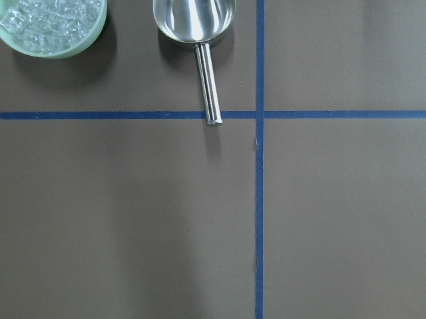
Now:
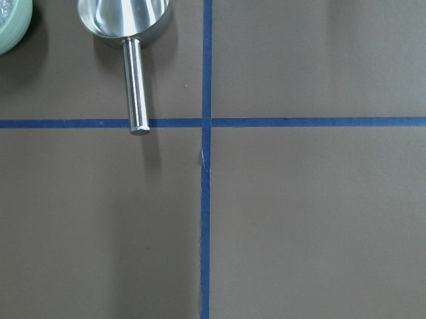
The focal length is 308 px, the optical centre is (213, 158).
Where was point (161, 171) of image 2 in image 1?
[221, 156]
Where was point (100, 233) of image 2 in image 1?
[169, 209]
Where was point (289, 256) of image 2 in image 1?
[328, 225]
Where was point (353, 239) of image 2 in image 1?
[380, 211]
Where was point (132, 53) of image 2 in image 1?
[204, 56]
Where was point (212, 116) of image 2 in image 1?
[264, 109]
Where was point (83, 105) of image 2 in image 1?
[151, 99]
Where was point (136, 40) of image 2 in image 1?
[206, 44]
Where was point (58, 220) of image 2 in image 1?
[132, 199]
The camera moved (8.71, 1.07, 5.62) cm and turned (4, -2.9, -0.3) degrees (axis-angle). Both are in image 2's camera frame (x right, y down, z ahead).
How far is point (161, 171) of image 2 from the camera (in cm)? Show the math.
Same point in image 1: (221, 156)
Lens distortion: small
Corrected for the turn = (221, 156) rotated by (-4, 2.9, 0.3) degrees = (237, 178)
Shift in x = 237 - 161 = 76 px
Pixels from centre = 237 - 213 = 24 px
Depth = (focal length · move right - pixels from centre · move ahead) / shift = (308 · 8.71 - 24 · 5.62) / 76 = (2682.68 - 134.88) / 76 = 2547.8 / 76 = 33.5 cm
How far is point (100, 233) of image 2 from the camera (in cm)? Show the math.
Same point in image 1: (169, 209)
Lens distortion: small
Corrected for the turn = (169, 209) rotated by (-4, 2.9, 0.3) degrees = (184, 231)
Shift in x = 184 - 100 = 84 px
Pixels from centre = 184 - 213 = -29 px
Depth = (focal length · move right - pixels from centre · move ahead) / shift = (308 · 8.71 - (-29) · 5.62) / 84 = (2682.68 - (-162.98)) / 84 = 2845.66 / 84 = 33.9 cm
